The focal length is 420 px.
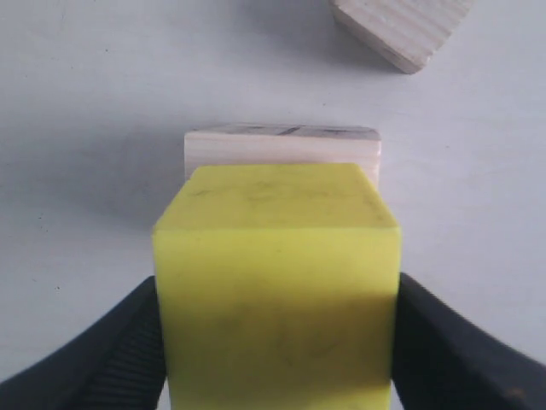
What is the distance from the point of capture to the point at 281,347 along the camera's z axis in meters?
0.099

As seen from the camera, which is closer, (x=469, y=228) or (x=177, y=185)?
(x=469, y=228)

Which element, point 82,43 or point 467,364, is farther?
point 82,43

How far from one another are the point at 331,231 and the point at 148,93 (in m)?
0.204

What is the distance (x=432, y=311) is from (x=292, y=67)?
0.179 meters

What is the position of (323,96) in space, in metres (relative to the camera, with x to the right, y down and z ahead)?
(0.030, -0.053, 0.239)

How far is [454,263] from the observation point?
0.240 metres

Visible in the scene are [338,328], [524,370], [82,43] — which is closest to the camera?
[524,370]

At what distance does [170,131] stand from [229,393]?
0.628 ft

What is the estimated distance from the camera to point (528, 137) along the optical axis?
21.9 cm

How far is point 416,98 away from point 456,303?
119 mm

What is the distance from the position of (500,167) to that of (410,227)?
0.183 ft

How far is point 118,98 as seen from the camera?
0.269 meters

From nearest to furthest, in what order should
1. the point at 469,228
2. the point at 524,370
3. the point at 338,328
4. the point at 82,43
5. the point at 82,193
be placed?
1. the point at 524,370
2. the point at 338,328
3. the point at 469,228
4. the point at 82,43
5. the point at 82,193

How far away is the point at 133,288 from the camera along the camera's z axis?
0.295 meters

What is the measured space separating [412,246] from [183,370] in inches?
7.22

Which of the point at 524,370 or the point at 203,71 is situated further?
the point at 203,71

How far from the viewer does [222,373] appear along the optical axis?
101 millimetres

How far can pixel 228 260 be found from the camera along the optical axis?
95mm

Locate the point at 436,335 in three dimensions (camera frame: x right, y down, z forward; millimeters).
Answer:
(32, 28, 83)

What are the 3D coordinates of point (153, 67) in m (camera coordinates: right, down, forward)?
(-0.072, -0.075, 0.259)

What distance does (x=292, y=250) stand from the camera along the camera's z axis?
0.094 m

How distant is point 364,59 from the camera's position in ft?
0.755
